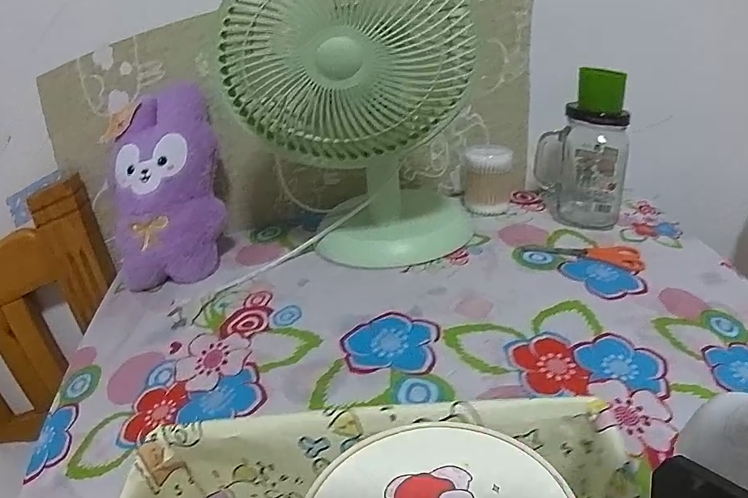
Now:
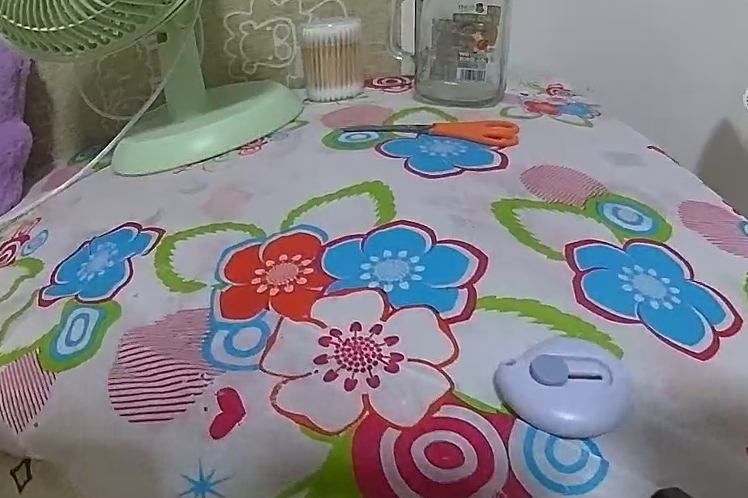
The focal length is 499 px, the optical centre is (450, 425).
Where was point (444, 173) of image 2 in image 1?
[614, 296]
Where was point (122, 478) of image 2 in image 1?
hidden
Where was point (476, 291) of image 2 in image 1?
[667, 380]
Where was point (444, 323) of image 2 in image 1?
[660, 399]
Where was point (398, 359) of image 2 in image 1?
[647, 419]
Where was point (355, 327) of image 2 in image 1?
[617, 401]
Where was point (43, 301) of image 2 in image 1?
[356, 369]
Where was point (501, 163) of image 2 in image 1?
[644, 288]
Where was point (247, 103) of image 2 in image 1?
[438, 216]
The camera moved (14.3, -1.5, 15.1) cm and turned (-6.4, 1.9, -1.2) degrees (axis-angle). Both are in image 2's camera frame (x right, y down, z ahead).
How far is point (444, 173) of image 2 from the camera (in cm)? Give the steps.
Same point in image 1: (614, 296)
Lens distortion: too large to triangulate
Estimated depth ≈ 26.8 cm
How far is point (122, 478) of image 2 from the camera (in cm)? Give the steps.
Same point in image 1: hidden, so can't triangulate
Estimated depth ≈ 14.1 cm
